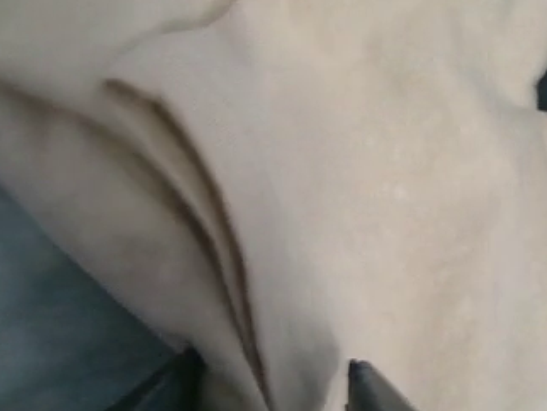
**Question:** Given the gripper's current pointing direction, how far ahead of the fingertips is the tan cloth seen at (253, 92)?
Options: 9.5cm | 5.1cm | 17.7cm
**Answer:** 5.1cm

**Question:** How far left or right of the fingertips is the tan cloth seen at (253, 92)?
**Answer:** 0.4cm left

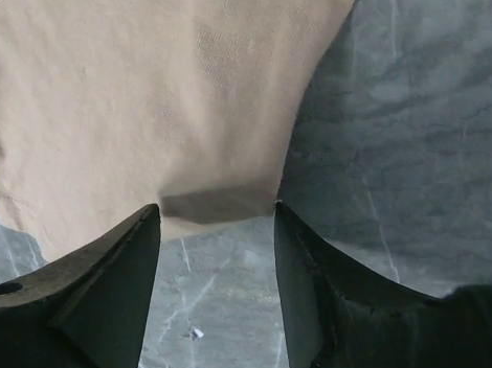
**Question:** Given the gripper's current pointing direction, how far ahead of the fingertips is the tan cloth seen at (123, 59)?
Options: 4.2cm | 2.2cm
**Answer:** 4.2cm

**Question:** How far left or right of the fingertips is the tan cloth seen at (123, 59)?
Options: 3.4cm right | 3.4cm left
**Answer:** 3.4cm left

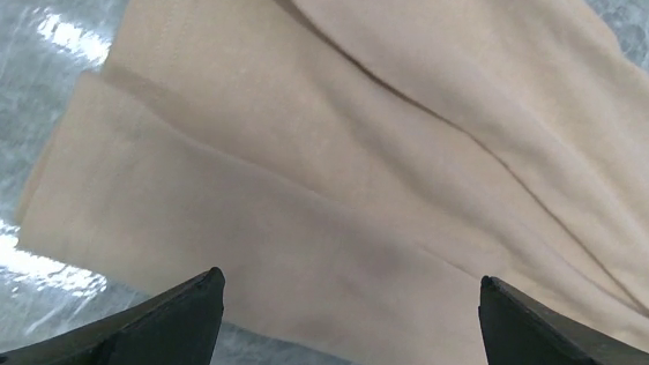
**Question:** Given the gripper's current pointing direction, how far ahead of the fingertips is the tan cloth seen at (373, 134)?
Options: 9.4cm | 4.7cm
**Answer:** 9.4cm

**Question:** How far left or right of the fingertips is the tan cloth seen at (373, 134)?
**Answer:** 0.7cm right

